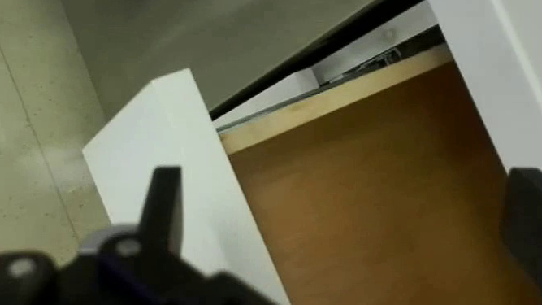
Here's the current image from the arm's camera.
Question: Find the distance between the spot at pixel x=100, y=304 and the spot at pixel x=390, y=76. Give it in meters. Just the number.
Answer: 0.284

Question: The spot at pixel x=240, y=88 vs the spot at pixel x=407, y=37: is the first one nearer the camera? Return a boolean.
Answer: false

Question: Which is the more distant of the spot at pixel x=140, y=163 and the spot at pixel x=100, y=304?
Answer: spot at pixel x=140, y=163

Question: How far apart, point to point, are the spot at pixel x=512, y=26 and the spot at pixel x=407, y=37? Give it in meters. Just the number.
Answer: 0.122

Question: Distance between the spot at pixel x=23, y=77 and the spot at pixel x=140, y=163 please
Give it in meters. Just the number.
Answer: 0.889

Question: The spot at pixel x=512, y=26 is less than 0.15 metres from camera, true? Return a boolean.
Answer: false

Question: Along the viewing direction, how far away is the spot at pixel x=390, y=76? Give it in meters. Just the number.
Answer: 0.365

